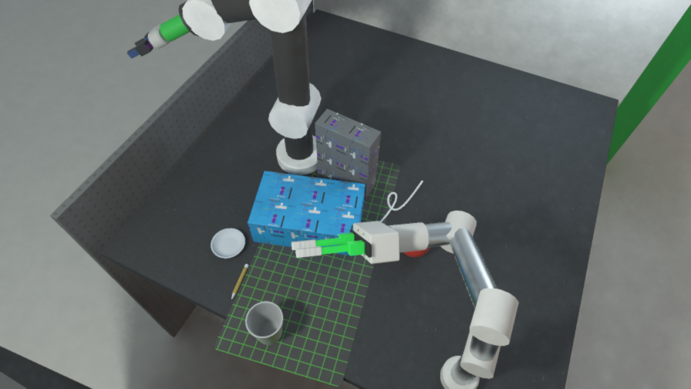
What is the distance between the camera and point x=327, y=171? 119.7 centimeters
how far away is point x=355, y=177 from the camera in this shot 114.8 centimeters
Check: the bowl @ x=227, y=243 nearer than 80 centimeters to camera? no
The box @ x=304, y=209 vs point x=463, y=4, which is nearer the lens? the box @ x=304, y=209
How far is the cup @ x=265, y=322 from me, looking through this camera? 100.0 centimeters
